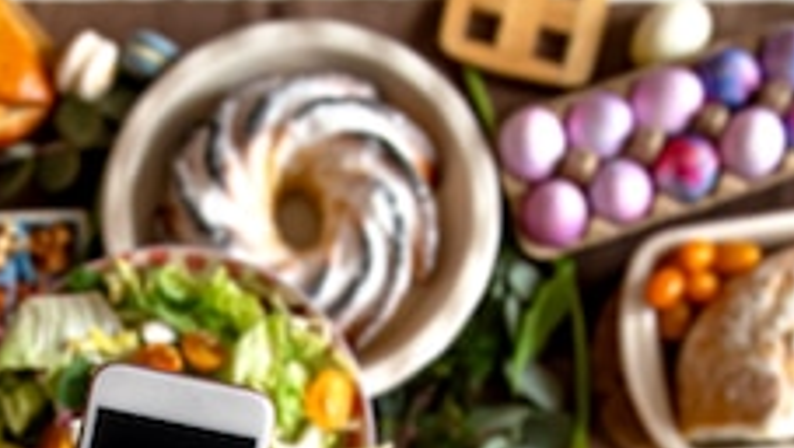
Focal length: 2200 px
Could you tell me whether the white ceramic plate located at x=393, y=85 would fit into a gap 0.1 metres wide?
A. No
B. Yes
A.
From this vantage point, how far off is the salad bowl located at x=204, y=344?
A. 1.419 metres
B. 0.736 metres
A.
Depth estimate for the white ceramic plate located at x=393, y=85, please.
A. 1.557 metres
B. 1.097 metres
A.
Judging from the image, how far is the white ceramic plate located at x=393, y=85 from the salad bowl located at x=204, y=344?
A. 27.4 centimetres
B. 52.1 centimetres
A.
